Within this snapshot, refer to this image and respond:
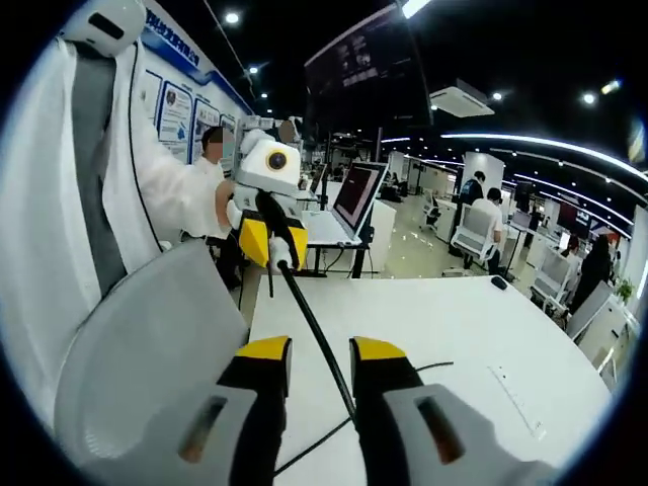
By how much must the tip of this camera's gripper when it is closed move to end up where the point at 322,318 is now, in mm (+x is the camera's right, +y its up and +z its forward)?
(-11, -129, 389)

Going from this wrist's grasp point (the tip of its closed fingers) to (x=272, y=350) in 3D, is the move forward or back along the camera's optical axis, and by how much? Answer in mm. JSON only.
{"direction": "back", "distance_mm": 36}

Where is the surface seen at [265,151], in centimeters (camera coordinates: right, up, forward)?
(-7.4, 11.4, 24.1)

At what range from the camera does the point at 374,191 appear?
0.590 m

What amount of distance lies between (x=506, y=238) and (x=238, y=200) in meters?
3.842

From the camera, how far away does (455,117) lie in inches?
128.38

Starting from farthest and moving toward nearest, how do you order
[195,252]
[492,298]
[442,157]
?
[442,157]
[492,298]
[195,252]

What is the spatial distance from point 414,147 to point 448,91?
3.089m

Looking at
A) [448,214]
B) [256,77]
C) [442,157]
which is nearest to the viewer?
[256,77]

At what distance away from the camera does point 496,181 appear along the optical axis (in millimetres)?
4388

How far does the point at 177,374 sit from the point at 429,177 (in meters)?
6.123

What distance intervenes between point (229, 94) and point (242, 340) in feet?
11.167

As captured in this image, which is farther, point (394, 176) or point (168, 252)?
point (394, 176)

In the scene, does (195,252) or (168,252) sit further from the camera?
(195,252)

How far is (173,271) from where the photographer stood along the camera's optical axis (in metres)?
0.270

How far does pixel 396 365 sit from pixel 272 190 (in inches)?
9.50

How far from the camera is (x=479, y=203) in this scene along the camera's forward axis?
202.6cm

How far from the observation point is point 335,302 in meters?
0.586

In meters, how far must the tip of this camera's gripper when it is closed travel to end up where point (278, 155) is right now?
0.219

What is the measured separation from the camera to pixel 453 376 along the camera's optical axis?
1.130 ft

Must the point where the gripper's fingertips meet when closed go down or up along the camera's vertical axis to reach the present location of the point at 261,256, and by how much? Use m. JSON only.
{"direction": "up", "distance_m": 0.049}

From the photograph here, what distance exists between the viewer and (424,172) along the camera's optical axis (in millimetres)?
5144

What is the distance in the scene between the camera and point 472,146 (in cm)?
449.5

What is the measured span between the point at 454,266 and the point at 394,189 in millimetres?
3234

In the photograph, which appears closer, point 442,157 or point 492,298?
point 492,298

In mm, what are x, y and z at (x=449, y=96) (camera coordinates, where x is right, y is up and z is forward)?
(1795, 2121, 2146)

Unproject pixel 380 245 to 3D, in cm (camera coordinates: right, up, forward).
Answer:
(59.4, -2.8, 224.9)
